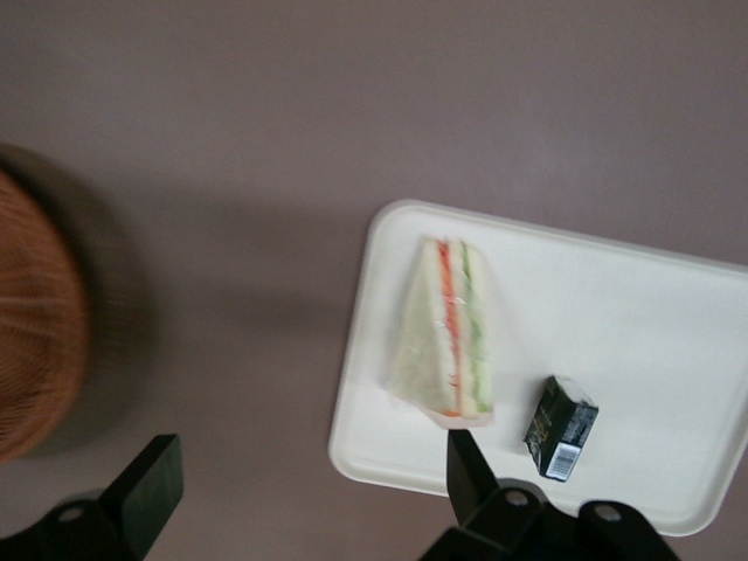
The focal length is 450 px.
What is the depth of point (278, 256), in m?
0.39
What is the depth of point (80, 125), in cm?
37.2
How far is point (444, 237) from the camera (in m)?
0.38
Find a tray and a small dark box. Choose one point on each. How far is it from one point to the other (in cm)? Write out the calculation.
Tray: at (653, 339), depth ≈ 40.0 cm
Small dark box: at (559, 428), depth ≈ 36.6 cm
Gap in the image plane ≈ 11.9 cm
Depth gap = 40.0 - 36.6 = 3.4 cm
Straight-line distance = √(gap in the image plane² + depth gap²) = √(11.9² + 3.4²) = 12.4 cm
